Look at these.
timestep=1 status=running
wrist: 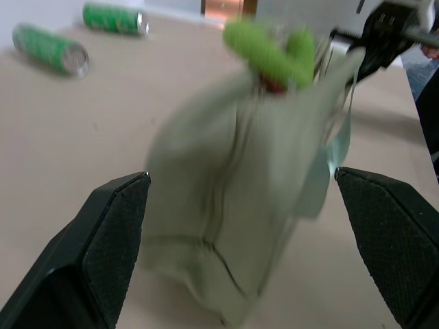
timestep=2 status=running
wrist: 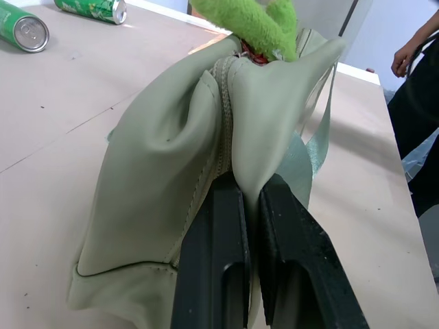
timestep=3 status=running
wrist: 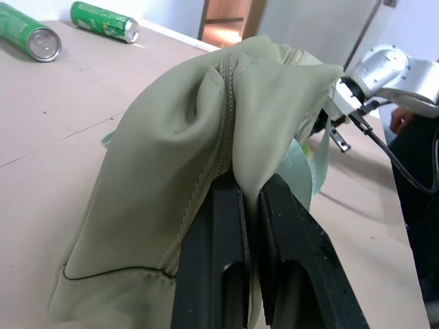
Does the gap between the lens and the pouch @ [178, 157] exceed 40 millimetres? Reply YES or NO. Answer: YES
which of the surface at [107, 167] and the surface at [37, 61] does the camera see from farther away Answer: surface at [37, 61]
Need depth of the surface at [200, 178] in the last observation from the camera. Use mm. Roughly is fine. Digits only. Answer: 93
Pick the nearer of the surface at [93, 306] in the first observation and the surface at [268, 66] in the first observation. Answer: surface at [93, 306] in the first observation
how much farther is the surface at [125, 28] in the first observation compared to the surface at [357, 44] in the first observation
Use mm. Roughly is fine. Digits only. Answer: 296
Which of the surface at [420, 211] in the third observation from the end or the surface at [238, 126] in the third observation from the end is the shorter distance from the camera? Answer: surface at [420, 211] in the third observation from the end
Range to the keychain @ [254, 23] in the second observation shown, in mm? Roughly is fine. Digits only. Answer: 123
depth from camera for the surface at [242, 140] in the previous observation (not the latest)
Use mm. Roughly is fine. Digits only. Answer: 80
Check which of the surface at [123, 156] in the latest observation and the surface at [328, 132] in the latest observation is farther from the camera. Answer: surface at [328, 132] in the latest observation
